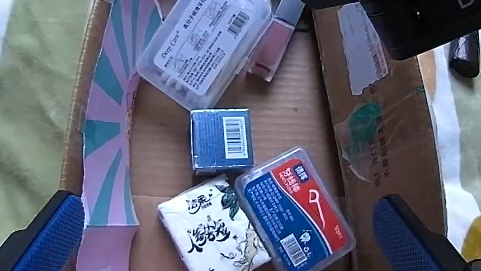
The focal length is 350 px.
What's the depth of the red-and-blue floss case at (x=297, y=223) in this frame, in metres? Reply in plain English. The range from the camera to the red-and-blue floss case at (x=297, y=223) is 0.199 metres.
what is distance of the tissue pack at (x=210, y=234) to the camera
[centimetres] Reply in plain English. The distance from the camera to the tissue pack at (x=210, y=234) is 19.3 centimetres.
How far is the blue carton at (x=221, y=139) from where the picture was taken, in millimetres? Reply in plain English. The range from the camera to the blue carton at (x=221, y=139) is 209 millimetres.
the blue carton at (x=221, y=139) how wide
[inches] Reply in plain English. In reality, the blue carton at (x=221, y=139) is 1.5 inches wide.
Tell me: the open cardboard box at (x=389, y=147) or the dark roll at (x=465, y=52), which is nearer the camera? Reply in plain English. Between the open cardboard box at (x=389, y=147) and the dark roll at (x=465, y=52), the lens is nearest to the open cardboard box.
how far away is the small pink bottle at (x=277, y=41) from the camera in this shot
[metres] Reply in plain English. In this image, the depth of the small pink bottle at (x=277, y=41) is roughly 0.256 metres.
